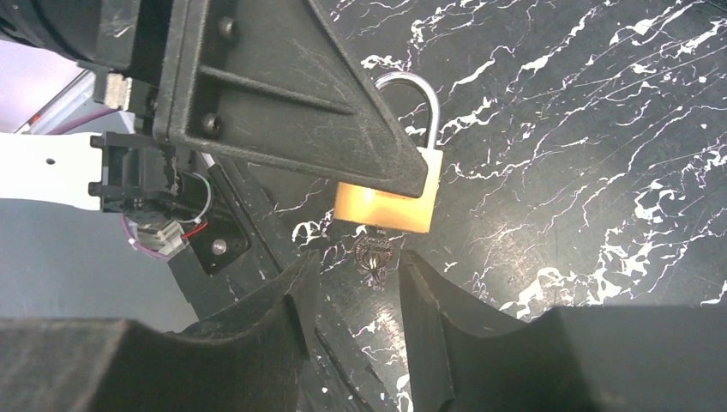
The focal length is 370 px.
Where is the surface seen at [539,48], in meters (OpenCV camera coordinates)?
(0.197, -0.181, 0.413)

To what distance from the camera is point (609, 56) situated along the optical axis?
393mm

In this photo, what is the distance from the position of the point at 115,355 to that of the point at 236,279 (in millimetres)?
452

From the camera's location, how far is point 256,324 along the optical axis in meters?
0.074

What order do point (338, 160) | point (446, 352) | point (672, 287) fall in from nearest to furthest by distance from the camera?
point (446, 352)
point (338, 160)
point (672, 287)

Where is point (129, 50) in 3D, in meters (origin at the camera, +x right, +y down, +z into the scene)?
(-0.065, -0.044, 0.102)

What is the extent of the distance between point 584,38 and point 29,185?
0.563m

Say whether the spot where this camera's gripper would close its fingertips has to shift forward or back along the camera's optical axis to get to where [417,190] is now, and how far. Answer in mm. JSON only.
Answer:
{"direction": "back", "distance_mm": 20}

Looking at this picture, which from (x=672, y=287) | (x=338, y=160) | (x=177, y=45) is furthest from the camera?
(x=672, y=287)

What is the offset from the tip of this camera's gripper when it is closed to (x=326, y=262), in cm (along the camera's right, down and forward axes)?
(-3.6, 4.3, 28.3)

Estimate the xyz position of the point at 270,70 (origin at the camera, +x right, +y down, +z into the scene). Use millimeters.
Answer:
(-30, -45, 121)

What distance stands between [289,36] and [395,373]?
36.0cm

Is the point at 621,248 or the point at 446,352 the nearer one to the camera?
the point at 446,352

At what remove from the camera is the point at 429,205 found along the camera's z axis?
13.4cm

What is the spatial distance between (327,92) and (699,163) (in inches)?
16.11

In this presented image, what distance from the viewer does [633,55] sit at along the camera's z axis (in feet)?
1.271

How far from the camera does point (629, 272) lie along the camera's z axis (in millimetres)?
354

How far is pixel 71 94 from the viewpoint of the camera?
589 mm

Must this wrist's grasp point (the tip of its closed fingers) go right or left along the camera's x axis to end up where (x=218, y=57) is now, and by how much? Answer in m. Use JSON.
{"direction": "left", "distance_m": 0.037}

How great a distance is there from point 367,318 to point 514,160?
234 mm

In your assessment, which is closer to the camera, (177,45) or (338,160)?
(177,45)

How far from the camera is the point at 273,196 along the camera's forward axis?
1.525 ft

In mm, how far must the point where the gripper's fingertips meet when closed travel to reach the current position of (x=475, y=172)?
295

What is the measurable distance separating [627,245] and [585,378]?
1.328 feet

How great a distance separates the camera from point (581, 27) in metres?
0.406

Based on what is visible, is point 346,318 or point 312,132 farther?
point 346,318

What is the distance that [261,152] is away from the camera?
0.122m
